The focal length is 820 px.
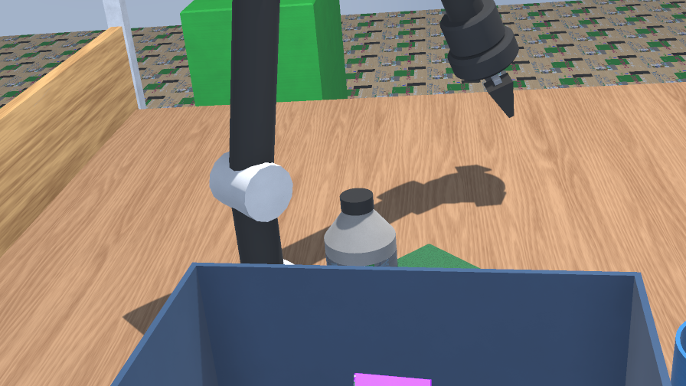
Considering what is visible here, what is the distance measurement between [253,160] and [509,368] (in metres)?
0.31

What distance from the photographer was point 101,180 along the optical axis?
45.44 inches

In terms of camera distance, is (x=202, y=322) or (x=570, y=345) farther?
(x=202, y=322)

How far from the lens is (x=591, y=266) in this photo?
84.2cm

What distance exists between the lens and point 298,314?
1.877 feet

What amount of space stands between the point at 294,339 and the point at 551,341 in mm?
178

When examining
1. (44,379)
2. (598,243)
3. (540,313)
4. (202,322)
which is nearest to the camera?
(540,313)

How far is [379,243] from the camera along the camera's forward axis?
725 mm

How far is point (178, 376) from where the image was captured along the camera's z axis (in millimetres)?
540

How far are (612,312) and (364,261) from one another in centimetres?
25.1

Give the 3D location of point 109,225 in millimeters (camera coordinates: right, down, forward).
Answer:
(-292, 41, 1022)

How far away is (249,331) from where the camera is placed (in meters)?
0.59

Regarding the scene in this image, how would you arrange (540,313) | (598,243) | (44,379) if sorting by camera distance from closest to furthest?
(540,313) → (44,379) → (598,243)

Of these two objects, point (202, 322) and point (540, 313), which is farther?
point (202, 322)

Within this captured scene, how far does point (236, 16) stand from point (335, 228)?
20.6 cm

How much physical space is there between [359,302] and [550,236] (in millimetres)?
412

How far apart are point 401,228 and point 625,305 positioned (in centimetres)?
44.4

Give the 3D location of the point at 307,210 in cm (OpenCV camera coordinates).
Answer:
(-4.4, 2.2, 101.3)

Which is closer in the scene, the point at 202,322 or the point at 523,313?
the point at 523,313

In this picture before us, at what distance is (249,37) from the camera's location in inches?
27.93

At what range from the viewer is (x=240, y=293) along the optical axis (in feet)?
1.88

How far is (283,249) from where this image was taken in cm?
93.0

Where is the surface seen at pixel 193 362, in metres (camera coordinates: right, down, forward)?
(-0.104, 0.117, 0.565)
